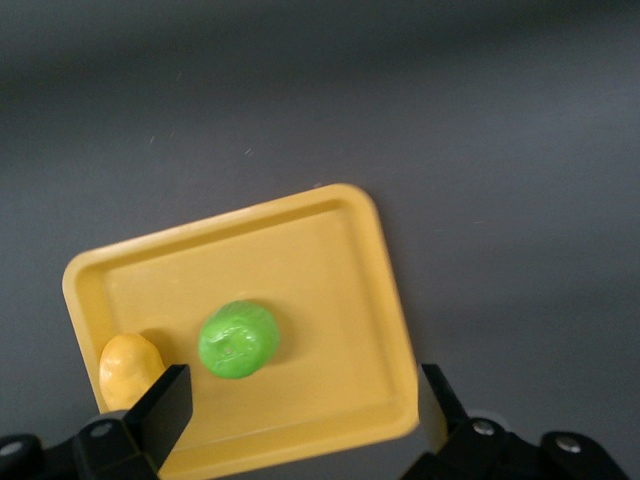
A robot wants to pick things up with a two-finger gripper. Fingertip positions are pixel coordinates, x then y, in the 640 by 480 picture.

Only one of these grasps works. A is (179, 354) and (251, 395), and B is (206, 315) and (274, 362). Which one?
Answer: B

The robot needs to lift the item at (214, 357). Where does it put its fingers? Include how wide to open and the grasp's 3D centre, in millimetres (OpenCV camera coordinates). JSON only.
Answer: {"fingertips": [[205, 308], [276, 366]], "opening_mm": 90, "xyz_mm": [-80, 95, 380]}

